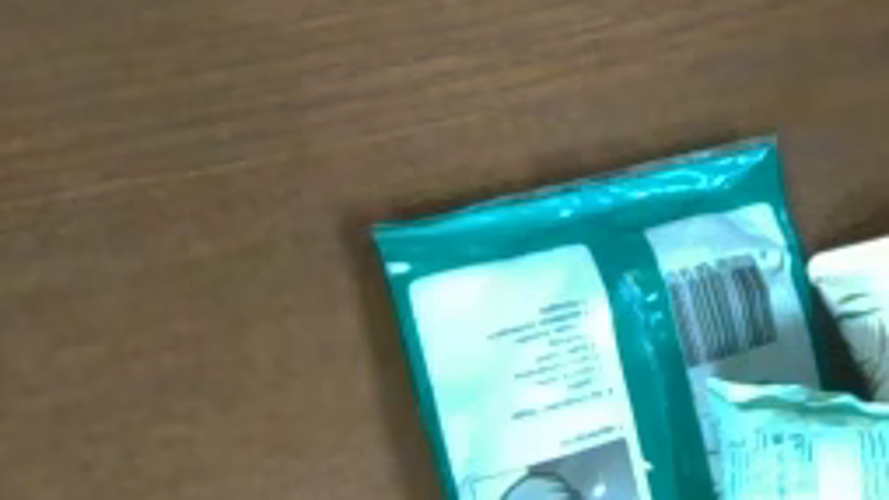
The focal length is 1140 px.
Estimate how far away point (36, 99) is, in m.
0.366
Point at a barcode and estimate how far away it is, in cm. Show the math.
Position in the image: (722, 305)
Opposite edges: (712, 265), (734, 350)
Size in the image = √((734 - 712)² + (350 - 265)²) = 88 px
Real size ≈ 2.8 cm
Distance = focal length × real size / size in the image = 1140 × 2.8 / 88 = 36.3 cm
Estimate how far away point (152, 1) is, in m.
0.381
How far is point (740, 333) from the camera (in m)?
0.374
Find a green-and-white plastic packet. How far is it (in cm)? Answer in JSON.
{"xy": [600, 291], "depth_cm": 36.4}
